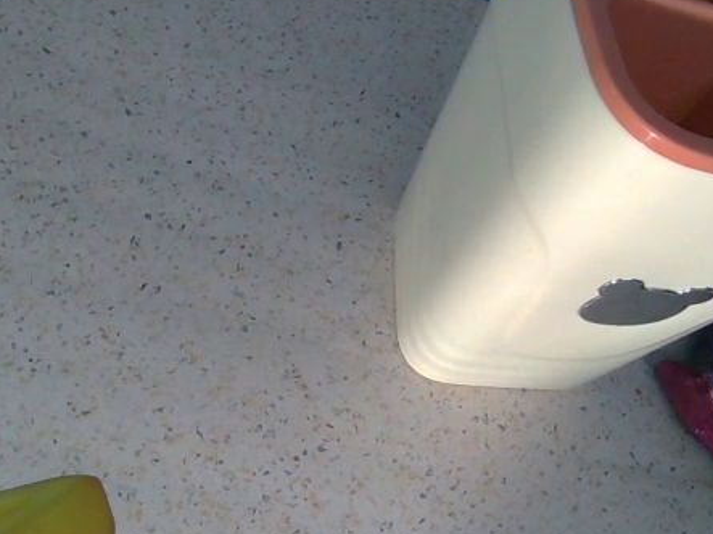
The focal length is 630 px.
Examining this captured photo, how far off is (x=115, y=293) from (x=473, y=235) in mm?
179

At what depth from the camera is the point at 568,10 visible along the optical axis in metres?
0.170

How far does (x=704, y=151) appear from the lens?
0.480ft

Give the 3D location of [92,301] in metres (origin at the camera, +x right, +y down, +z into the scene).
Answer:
(-0.124, 0.017, 0.306)

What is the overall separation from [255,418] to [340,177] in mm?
148

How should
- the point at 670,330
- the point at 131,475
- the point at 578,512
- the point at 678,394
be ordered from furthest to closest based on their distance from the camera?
the point at 678,394
the point at 578,512
the point at 131,475
the point at 670,330

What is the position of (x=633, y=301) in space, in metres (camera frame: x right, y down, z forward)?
(0.102, 0.013, 0.223)

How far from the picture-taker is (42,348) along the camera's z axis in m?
0.291

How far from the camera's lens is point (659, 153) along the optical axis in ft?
0.487

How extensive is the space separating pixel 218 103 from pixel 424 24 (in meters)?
0.165

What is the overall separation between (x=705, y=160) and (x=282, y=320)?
0.220 m

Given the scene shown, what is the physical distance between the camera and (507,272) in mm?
219

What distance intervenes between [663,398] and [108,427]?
294 millimetres

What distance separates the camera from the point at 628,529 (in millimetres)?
307

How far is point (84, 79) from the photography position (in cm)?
36.1

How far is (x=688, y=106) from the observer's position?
20.6 cm

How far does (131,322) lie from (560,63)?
22.7 cm

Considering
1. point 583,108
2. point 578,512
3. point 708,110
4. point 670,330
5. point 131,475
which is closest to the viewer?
point 583,108

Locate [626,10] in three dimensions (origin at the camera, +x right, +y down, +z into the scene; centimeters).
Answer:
(7.7, -7.3, 17.3)

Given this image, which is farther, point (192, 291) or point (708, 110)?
point (192, 291)

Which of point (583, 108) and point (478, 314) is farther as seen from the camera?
point (478, 314)

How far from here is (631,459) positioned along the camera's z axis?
32.6 centimetres

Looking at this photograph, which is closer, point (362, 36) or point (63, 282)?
point (63, 282)
